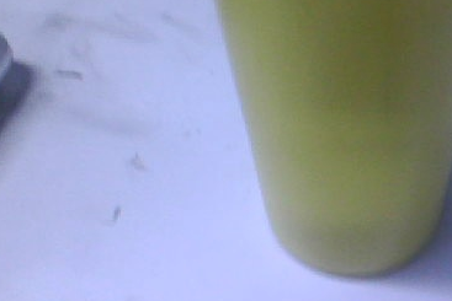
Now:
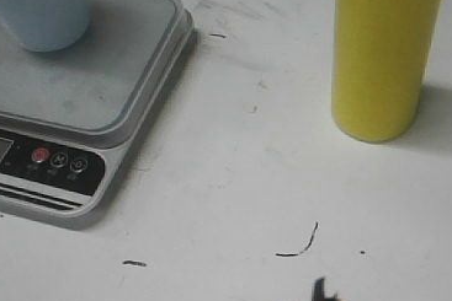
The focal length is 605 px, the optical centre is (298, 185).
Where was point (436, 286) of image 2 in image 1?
out of view
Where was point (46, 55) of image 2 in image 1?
out of view
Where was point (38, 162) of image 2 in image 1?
out of view
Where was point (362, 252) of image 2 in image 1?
out of view
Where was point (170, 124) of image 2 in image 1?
out of view
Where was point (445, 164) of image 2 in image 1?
out of view
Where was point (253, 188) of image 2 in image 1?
out of view
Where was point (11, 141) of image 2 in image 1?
out of view
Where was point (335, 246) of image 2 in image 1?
out of view
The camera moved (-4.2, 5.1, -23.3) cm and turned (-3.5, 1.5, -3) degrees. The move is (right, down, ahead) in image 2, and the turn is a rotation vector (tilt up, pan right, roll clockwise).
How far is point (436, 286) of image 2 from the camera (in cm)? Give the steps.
Same point in image 1: out of view, so can't triangulate
Depth by eye ≈ 38.1 cm
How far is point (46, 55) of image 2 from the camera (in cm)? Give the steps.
Same point in image 1: out of view, so can't triangulate
Depth by eye ≈ 44.4 cm
